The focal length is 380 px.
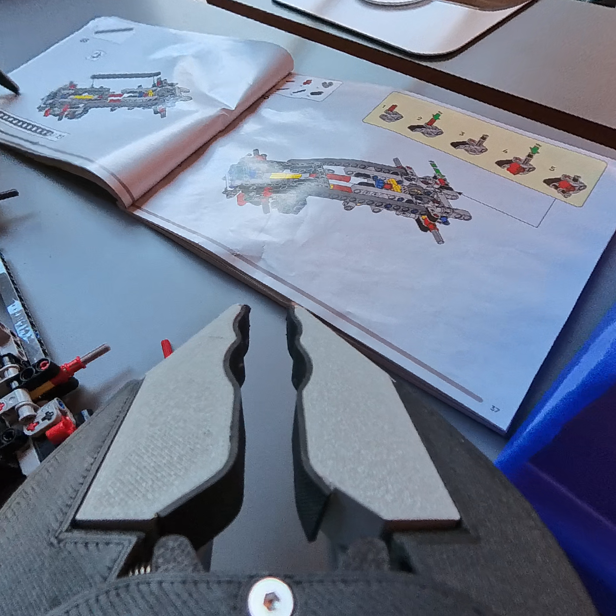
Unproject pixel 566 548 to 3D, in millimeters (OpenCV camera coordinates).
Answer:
(72, 68, 108)

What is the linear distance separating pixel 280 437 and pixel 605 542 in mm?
115

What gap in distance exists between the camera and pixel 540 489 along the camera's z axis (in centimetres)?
11.4

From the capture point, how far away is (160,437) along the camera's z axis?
74 mm

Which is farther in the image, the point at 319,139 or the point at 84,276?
the point at 319,139

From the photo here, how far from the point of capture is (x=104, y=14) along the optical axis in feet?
1.427

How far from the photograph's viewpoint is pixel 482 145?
27.8cm

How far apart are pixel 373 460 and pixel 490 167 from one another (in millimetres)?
248

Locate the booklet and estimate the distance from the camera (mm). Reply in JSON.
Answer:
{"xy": [354, 260], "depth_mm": 226}

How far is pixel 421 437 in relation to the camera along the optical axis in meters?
0.080

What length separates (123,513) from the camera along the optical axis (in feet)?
0.191

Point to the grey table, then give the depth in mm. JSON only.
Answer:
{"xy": [112, 265], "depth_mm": 233}

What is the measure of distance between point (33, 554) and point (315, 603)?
4.4cm

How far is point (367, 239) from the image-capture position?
23.5 cm

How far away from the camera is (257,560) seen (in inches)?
5.66

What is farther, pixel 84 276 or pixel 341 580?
pixel 84 276

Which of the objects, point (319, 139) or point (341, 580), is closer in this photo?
point (341, 580)

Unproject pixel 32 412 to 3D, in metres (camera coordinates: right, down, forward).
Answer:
(-0.124, 0.047, 0.152)

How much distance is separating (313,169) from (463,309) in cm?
13.8
